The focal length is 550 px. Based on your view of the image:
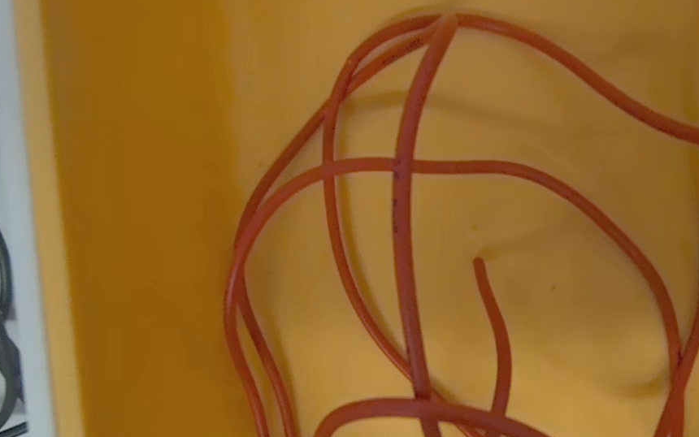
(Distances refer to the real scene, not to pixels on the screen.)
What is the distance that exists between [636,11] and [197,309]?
0.138 metres

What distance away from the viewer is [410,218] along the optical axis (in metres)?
0.157

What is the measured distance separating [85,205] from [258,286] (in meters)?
0.059

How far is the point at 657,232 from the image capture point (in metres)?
0.139

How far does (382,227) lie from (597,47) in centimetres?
7.5

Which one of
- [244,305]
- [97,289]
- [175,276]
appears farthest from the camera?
[244,305]

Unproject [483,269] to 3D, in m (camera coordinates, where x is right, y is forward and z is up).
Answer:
(0.039, 0.150, -0.014)

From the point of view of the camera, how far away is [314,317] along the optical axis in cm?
16.1

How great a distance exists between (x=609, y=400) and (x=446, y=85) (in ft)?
0.308

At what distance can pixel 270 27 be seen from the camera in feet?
0.559

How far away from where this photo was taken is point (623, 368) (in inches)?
5.48

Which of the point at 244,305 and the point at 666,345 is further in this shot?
the point at 244,305

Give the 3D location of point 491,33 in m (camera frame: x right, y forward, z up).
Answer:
(0.041, 0.154, 0.049)

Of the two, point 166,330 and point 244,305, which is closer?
point 166,330

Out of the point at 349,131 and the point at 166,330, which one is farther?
the point at 349,131

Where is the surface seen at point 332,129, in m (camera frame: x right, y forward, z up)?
(-0.003, 0.163, 0.024)

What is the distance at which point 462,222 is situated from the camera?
15.4 cm

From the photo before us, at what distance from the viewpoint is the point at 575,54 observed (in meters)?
0.148

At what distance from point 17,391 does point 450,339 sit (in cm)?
13.5

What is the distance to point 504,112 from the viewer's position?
15.4 centimetres

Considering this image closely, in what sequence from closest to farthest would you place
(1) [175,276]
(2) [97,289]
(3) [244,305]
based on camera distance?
(2) [97,289] → (1) [175,276] → (3) [244,305]

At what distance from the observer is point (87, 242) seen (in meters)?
0.117

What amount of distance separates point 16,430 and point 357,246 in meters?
0.120
